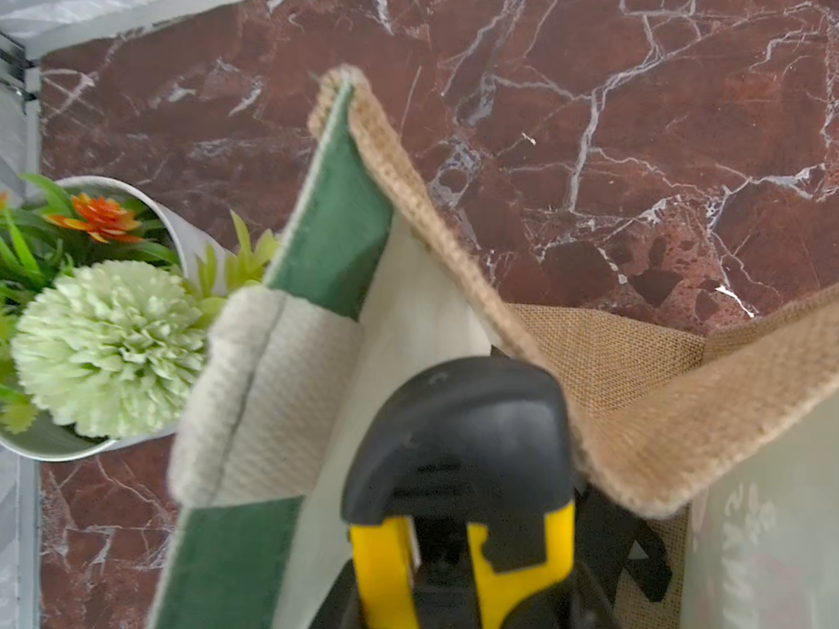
Quick one: lateral offset from the jaws to the flower pot at <49, 443>?
21.1 cm to the left
gripper pushed 9 cm where it points... still short of the flower pot at <49, 443>? Write 1 for yes and 0 for no.
1
